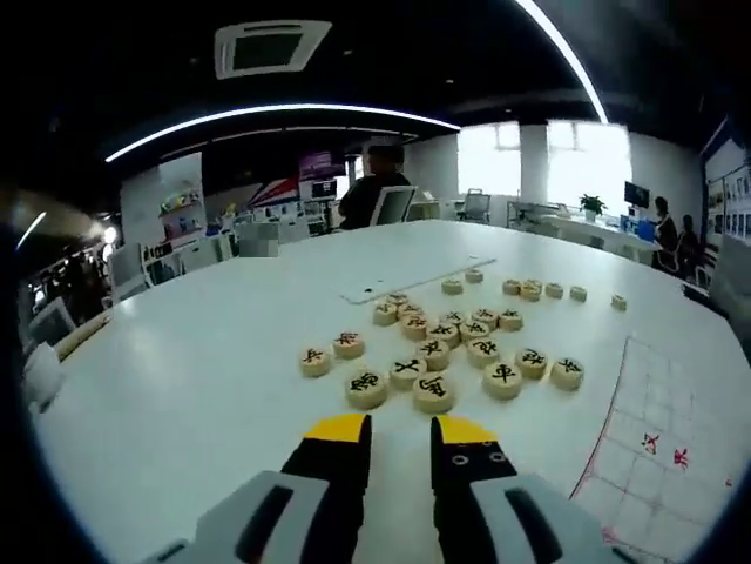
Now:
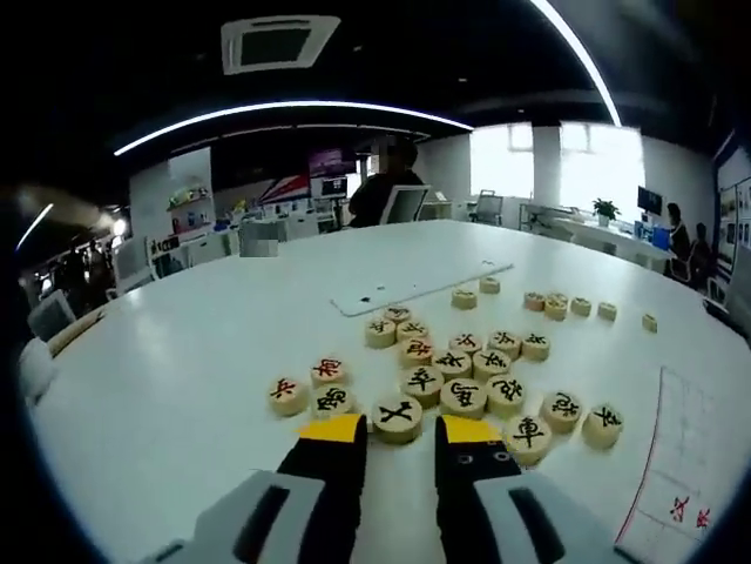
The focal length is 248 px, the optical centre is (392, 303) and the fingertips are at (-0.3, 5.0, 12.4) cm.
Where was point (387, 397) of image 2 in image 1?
[396, 354]
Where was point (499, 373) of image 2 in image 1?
[479, 336]
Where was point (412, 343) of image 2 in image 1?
[411, 318]
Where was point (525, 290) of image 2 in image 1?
[504, 279]
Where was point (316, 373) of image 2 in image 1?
[337, 342]
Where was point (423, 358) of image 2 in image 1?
[419, 329]
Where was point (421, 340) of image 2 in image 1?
[418, 316]
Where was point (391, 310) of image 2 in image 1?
[392, 296]
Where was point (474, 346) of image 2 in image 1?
[459, 319]
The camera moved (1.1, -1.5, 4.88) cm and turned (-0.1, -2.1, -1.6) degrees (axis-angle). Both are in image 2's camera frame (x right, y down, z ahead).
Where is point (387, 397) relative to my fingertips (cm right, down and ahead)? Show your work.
In image 1: (396, 354)
Lens distortion: too large to triangulate
Depth by eye ≈ 13.0 cm
Right of the camera ≈ -0.3 cm
Down from the camera ≈ 5.2 cm
From the fingertips = (right, down, depth) - fingertips = (-0.3, 5.2, 13.0) - (-0.3, 5.0, 12.4) = (0.0, 0.2, 0.6) cm
Would the fingertips close on that exact spot? maybe
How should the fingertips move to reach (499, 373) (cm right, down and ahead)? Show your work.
In image 1: (479, 336)
Lens distortion: too large to triangulate
Depth by eye ≈ 14.1 cm
Right of the camera ≈ 6.7 cm
Down from the camera ≈ 4.3 cm
From the fingertips = (right, down, depth) - fingertips = (6.7, 4.3, 14.1) - (-0.3, 5.0, 12.4) = (7.0, -0.7, 1.7) cm
Would the fingertips close on that exact spot? no
